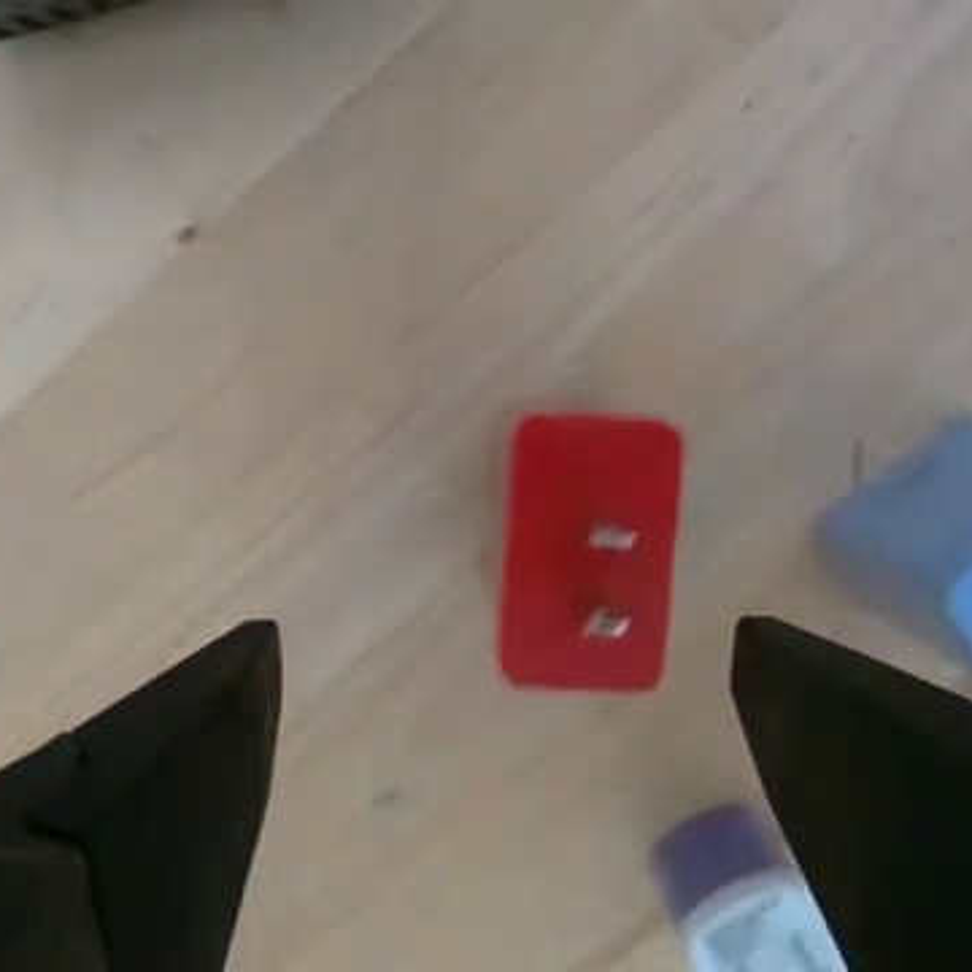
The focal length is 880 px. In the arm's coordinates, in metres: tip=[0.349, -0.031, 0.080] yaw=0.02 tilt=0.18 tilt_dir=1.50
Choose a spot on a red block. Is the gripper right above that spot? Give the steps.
Red block: at (592, 508)
Spot straight below the gripper: (464, 516)
Error right in the picture ≈ 0.016 m
Error up in the picture ≈ 0.012 m
Picture right, in the arm's axes = (cos(yaw), sin(yaw)) = (cos(0.02), sin(0.02)) = (1.000, 0.020)
Picture up, in the arm's axes = (-sin(yaw), cos(yaw)) = (-0.020, 1.000)
Move = error right * picture right + error up * picture up = 0.016 * (1.000, 0.020) + 0.012 * (-0.020, 1.000) = (0.016, 0.012) m
New position = tip + move = (0.349, -0.031) + (0.016, 0.012) = (0.365, -0.019) m
Distance to move = sqrt(0.016^2 + 0.012^2) = 0.02000 m
Lined up (within 0.02 m)? 0.02000 >= 0.02, so no
